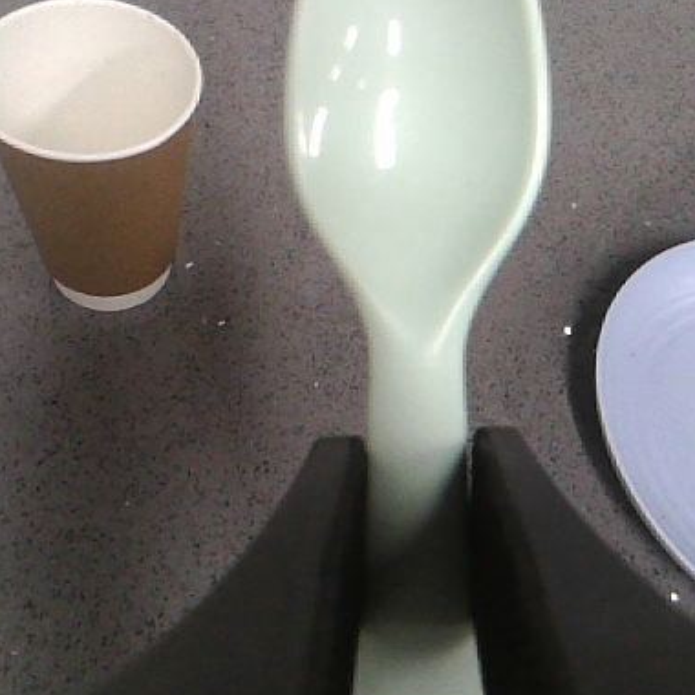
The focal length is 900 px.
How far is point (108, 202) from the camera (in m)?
0.360
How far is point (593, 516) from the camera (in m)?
0.428
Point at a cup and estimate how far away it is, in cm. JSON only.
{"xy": [81, 86], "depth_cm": 40.5}
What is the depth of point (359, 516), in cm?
10.0
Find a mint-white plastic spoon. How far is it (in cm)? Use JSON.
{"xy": [419, 117], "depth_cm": 13.3}
